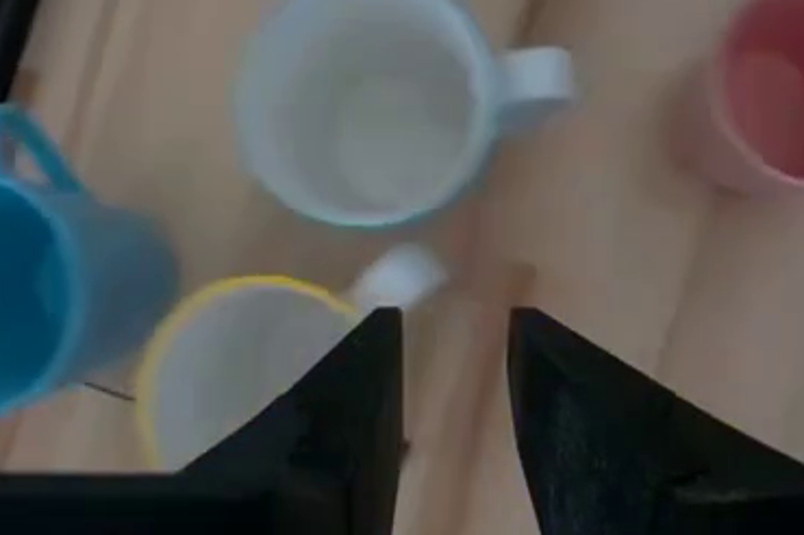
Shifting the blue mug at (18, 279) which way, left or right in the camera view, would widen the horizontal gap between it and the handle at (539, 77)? left
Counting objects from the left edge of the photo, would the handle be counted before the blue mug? no
